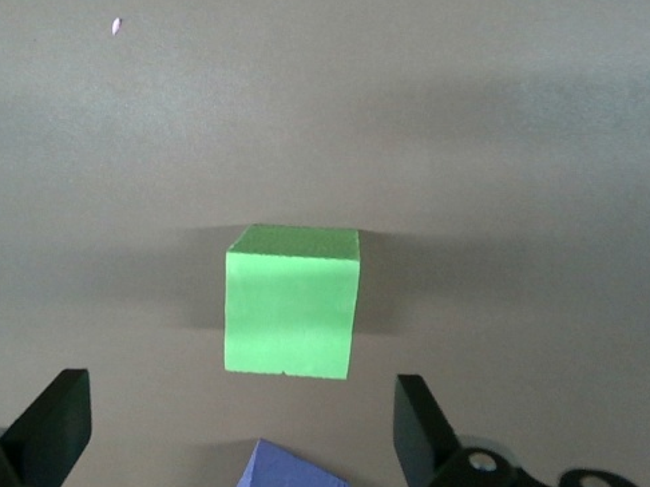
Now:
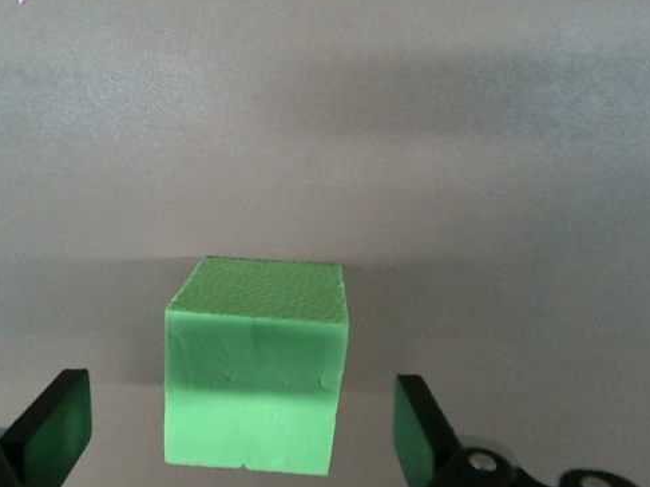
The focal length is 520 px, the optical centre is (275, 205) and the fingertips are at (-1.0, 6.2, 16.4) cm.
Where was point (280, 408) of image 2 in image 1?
[309, 326]
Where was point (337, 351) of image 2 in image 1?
[351, 283]
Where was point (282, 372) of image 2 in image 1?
[311, 299]
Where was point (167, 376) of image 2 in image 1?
[227, 303]
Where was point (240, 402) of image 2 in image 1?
[280, 321]
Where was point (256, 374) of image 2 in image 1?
[291, 301]
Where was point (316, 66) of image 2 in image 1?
[336, 75]
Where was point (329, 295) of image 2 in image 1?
[347, 245]
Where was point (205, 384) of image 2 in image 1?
[254, 308]
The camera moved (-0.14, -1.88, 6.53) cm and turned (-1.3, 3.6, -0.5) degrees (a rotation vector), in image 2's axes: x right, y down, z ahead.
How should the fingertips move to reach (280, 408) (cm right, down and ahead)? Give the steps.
Match in image 1: (309, 326)
Lens distortion: small
With the camera's turn undone = (309, 326) rotated by (1.3, -3.6, 0.5) degrees = (275, 314)
Shift in y = 314 - 408 = -94 px
Pixels from centre = 314 - 205 = 109 px
Depth = (focal length · move down - pixels from centre · move ahead) / shift = (520 · (-1.88) - 109 · 6.53) / (-94) = (-977.6 - 711.77) / (-94) = -1689.37 / (-94) = 18.0 cm
Right of the camera = (x - centre x) · depth / focal length = (280 - 275) · 18.0 / 520 = 0.2 cm
Down from the camera = (y - centre y) · depth / focal length = (408 - 205) · 18.0 / 520 = 7.0 cm
From the fingertips = (right, down, depth) - fingertips = (0.2, 7.0, 18.0) - (-1.0, 6.2, 16.4) = (1.2, 0.8, 1.6) cm
Between the fingers? maybe
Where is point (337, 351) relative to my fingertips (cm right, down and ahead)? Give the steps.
Match in image 1: (351, 283)
Lens distortion: small
With the camera's turn undone = (351, 283) rotated by (1.3, -3.6, 0.5) degrees = (317, 271)
Shift in y = 271 - 351 = -80 px
Pixels from centre = 271 - 205 = 66 px
Depth = (focal length · move down - pixels from centre · move ahead) / shift = (520 · (-1.88) - 66 · 6.53) / (-80) = (-977.6 - 430.98) / (-80) = -1408.58 / (-80) = 17.6 cm
Right of the camera = (x - centre x) · depth / focal length = (337 - 275) · 17.6 / 520 = 2.1 cm
Down from the camera = (y - centre y) · depth / focal length = (351 - 205) · 17.6 / 520 = 4.9 cm
From the fingertips = (right, down, depth) - fingertips = (2.1, 4.9, 17.6) - (-1.0, 6.2, 16.4) = (3.1, -1.3, 1.2) cm
Between the fingers? maybe
